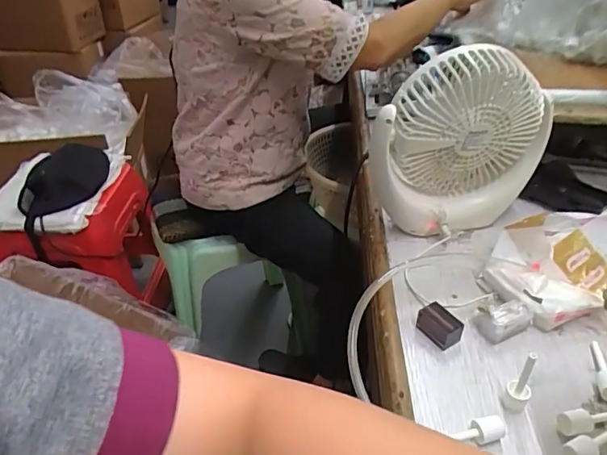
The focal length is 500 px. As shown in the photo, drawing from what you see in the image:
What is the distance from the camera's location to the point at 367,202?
2.216ft

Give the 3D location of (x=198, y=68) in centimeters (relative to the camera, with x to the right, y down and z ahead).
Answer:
(-18.2, -27.5, 86.7)

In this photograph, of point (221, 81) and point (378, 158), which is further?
point (221, 81)

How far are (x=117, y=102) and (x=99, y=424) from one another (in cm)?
153.6

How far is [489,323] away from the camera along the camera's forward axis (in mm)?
479

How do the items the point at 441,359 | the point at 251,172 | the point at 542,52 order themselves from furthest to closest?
the point at 251,172
the point at 542,52
the point at 441,359

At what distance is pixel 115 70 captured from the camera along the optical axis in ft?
6.047

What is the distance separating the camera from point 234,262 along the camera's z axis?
1.090 metres

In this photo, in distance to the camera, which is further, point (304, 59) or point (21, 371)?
point (304, 59)

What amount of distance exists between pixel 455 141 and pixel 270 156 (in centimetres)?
46.5

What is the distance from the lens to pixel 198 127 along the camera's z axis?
0.942 m

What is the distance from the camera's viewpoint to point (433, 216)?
591mm

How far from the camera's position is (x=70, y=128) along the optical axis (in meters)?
1.494

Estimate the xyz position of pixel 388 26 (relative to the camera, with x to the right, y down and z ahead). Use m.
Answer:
(0.127, -0.301, 0.751)

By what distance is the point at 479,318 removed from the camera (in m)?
0.493

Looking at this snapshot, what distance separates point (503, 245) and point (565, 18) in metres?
0.429

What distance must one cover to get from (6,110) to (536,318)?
5.113 ft

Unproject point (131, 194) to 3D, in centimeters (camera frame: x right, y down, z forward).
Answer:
(-45.9, -8.7, 133.8)

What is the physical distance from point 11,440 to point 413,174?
493 mm

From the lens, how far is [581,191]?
0.656m

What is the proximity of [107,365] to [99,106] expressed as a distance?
141.5 centimetres

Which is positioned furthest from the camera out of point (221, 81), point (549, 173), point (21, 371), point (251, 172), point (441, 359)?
point (251, 172)

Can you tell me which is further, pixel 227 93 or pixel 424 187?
pixel 227 93
